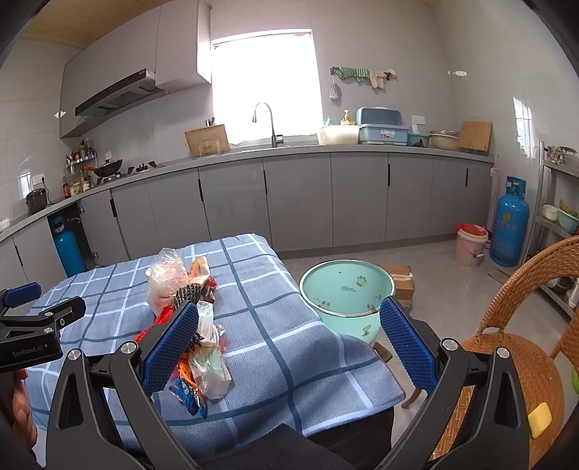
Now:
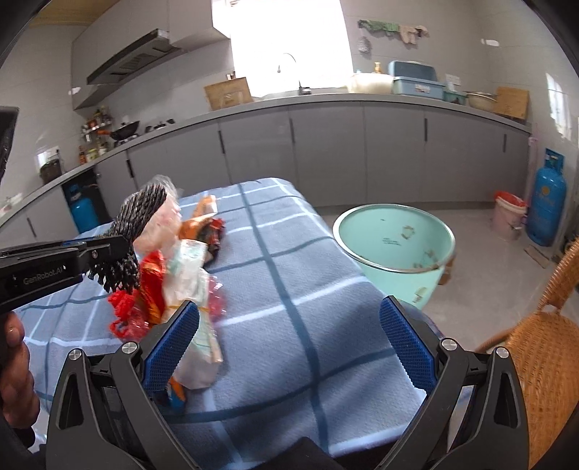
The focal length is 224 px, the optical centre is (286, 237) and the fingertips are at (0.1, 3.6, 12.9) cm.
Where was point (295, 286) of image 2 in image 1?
[272, 329]
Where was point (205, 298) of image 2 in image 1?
[217, 341]
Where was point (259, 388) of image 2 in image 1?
[255, 394]
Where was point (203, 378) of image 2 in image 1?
[219, 391]
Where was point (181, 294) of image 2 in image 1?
[202, 338]
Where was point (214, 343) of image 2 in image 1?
[225, 368]
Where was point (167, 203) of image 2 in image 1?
[178, 268]
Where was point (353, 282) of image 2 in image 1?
[312, 326]
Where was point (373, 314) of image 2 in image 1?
[327, 345]
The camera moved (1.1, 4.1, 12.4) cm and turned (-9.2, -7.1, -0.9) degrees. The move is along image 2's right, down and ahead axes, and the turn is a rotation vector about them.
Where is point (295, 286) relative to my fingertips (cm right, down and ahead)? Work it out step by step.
Match in image 1: (272, 329)
Lens distortion: small
Without the rotation = (272, 329) rotated by (9.2, 7.1, 0.9) degrees = (299, 289)
Parallax in x = 299 - 295 = 4 px, too small to triangulate
Depth ≈ 26.3 cm
Right of the camera ≈ 1.0 cm
Down from the camera ≈ 5.9 cm
From the fingertips = (right, down, depth) - fingertips = (1.0, 5.9, 26.3) - (0.1, 3.6, 12.9) = (0.9, 2.3, 13.4) cm
Between the fingers? no
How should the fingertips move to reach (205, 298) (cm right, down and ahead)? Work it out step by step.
Match in image 1: (217, 341)
Lens distortion: too large to triangulate
Depth ≈ 19.3 cm
Right of the camera ≈ -7.6 cm
Down from the camera ≈ 5.7 cm
From the fingertips = (right, down, depth) - fingertips = (-7.6, 5.7, 19.3) - (0.1, 3.6, 12.9) = (-7.7, 2.1, 6.4) cm
Between the fingers? no
